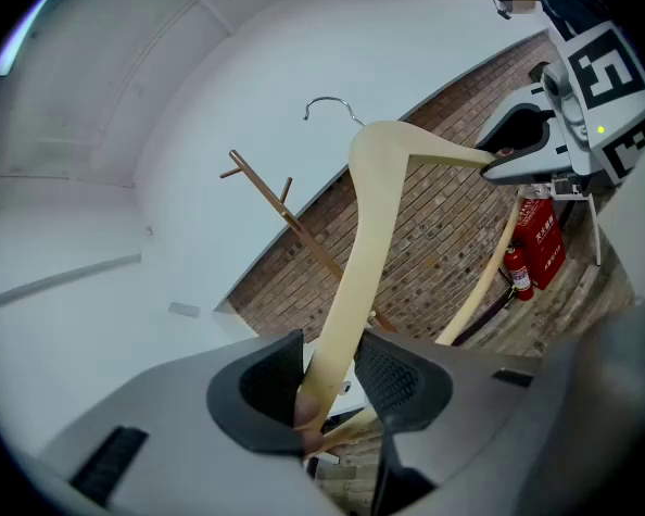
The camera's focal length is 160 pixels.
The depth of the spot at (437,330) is 94 cm.
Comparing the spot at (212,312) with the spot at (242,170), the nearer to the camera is the spot at (242,170).
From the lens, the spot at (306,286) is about 104 cm away.
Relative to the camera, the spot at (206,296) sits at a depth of 105 cm.
